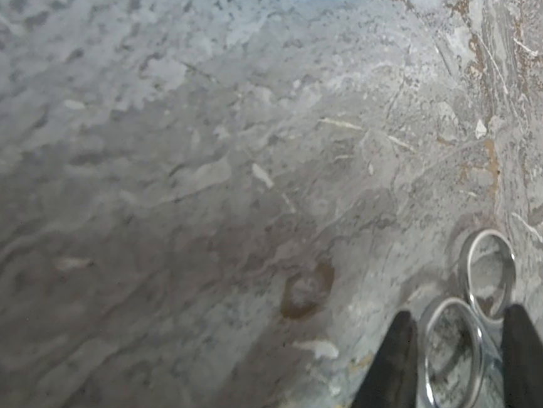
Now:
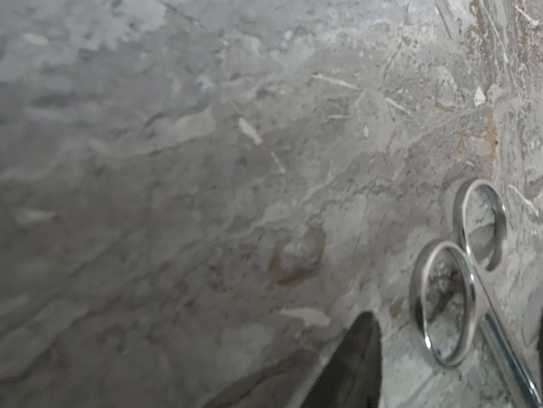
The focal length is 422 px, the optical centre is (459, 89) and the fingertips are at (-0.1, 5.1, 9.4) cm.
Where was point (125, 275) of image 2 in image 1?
[151, 315]
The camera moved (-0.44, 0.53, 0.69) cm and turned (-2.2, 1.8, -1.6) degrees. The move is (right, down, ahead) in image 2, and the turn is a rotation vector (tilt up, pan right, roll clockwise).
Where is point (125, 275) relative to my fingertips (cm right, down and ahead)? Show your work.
In image 1: (151, 315)
Lens distortion: small, but non-square pixels can throw off triangulation
Depth by eye ≈ 7.4 cm
Right of the camera ≈ -5.9 cm
Down from the camera ≈ 3.1 cm
From the fingertips = (right, down, depth) - fingertips = (-5.9, 3.1, 7.4) - (-0.1, 5.1, 9.4) = (-5.8, -2.0, -2.0) cm
If I closed now, would that point be between the fingertips? no
